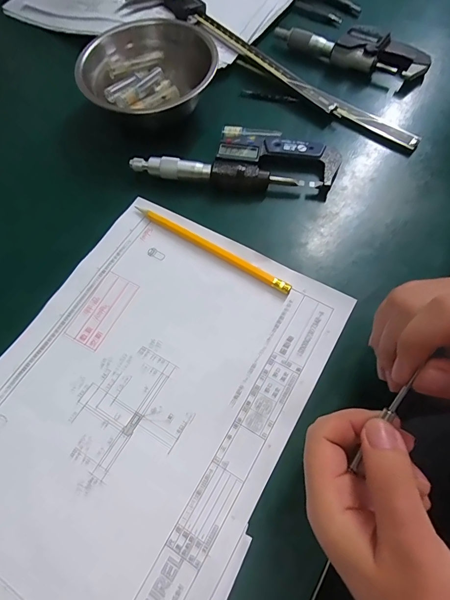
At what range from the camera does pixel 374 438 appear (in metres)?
0.170

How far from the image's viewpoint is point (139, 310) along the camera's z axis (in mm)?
285

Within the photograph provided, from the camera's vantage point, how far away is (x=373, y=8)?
0.427 meters

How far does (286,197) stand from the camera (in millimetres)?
329

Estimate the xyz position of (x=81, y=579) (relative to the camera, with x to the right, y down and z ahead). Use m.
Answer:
(-0.085, 0.165, 0.215)

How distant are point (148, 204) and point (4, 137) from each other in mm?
321

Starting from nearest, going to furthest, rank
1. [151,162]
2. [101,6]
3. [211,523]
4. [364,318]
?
[211,523] → [364,318] → [151,162] → [101,6]

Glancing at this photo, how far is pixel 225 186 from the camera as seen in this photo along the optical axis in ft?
1.039

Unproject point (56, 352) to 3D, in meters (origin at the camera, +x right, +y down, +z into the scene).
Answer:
(-0.128, 0.039, 0.275)

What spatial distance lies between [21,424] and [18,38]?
453mm

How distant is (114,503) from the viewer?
0.229 meters

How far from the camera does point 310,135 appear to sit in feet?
1.193

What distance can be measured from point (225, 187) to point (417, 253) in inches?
6.59

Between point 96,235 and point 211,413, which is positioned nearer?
point 211,413

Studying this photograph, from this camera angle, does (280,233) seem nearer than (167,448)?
No

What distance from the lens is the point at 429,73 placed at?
14.48 inches

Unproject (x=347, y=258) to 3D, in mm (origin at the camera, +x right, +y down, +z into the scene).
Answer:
(99, -34, 294)

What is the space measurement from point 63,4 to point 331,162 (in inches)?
14.77

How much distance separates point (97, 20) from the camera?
0.399 m

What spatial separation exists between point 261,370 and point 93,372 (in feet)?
0.402

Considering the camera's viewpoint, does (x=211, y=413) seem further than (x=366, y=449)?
Yes

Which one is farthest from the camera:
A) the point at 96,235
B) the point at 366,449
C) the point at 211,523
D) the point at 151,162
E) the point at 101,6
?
the point at 96,235

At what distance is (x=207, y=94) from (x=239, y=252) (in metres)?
0.192
